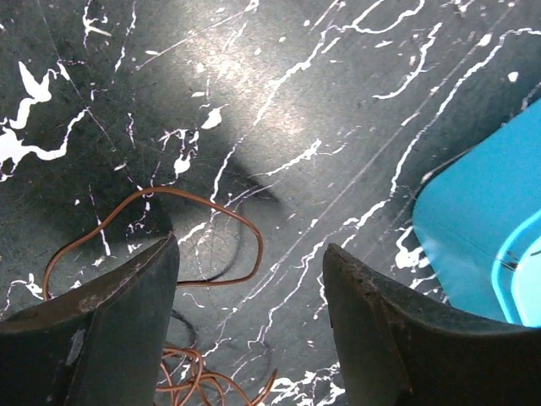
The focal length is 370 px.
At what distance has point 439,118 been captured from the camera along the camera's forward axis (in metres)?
0.177

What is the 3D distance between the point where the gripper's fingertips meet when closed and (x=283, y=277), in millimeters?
43

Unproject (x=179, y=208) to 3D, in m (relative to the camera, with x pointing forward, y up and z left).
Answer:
(0.153, -0.002, 0.039)

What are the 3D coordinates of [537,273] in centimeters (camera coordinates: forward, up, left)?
(24.6, -4.6, -17.5)

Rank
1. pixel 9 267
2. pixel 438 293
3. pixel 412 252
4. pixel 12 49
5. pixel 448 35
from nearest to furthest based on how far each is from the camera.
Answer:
pixel 12 49
pixel 9 267
pixel 448 35
pixel 412 252
pixel 438 293

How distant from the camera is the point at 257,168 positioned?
158mm

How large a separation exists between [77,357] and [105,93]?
0.312 ft

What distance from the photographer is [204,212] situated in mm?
158

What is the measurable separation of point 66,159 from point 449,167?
0.577 ft

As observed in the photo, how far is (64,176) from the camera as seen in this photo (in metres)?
0.134

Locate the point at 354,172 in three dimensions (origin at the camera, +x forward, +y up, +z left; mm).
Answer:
(173, 14, -39)

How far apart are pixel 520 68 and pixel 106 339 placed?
20.9 cm

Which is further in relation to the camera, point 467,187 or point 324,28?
point 467,187

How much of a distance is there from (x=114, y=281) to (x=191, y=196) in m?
0.056

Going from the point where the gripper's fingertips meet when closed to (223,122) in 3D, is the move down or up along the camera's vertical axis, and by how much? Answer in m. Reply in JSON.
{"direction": "up", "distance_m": 0.051}

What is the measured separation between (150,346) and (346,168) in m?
0.112

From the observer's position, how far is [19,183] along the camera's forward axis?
130 mm

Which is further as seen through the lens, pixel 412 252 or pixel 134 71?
pixel 412 252

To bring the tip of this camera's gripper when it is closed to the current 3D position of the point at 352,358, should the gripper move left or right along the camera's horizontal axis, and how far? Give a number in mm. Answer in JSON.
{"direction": "right", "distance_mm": 34}

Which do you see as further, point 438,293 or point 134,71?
point 438,293

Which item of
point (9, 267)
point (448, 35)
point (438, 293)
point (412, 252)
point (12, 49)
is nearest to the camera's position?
point (12, 49)

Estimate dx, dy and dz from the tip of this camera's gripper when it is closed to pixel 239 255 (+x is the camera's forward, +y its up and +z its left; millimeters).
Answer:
(23, -6, 5)

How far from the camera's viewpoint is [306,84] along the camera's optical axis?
0.493ft

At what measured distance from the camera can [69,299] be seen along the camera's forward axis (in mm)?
85

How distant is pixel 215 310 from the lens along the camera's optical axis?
0.589 ft

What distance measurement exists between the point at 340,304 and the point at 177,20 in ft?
0.369

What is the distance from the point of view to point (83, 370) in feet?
0.224
